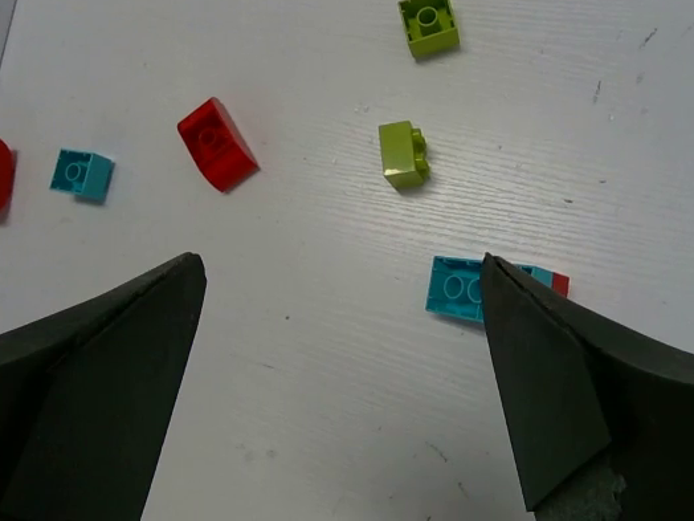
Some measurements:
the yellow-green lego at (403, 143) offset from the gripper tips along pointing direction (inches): 5.4
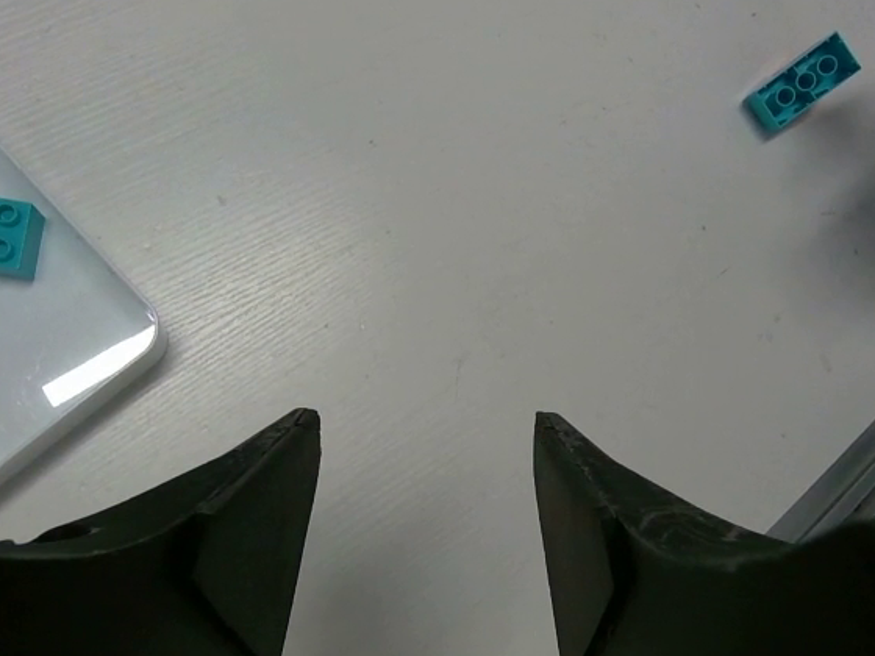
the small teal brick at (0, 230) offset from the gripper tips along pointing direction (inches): 5.3
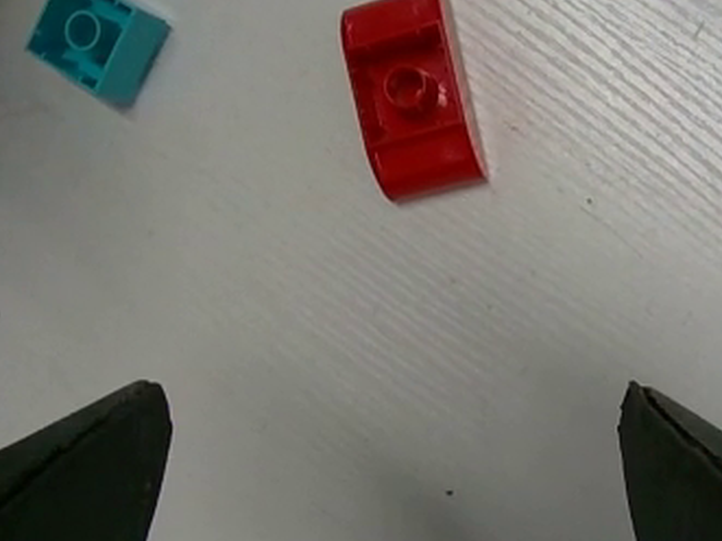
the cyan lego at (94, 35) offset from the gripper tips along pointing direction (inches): 6.8
